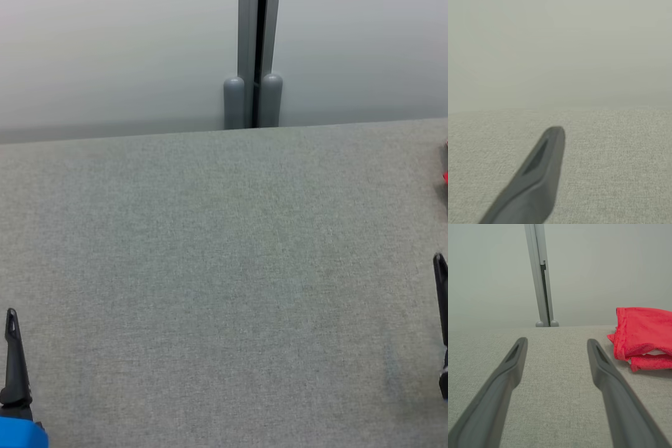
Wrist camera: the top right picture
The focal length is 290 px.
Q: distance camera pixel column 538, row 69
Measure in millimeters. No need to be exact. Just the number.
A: 767
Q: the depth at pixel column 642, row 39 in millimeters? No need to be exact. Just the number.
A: 653
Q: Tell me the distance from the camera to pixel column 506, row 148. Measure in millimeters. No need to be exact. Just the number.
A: 367
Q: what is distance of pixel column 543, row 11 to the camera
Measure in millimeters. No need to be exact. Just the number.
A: 690
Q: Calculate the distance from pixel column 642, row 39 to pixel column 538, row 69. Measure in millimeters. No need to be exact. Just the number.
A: 277
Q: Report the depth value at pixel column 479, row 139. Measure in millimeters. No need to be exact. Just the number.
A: 404
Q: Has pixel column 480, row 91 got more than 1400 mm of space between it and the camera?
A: nope
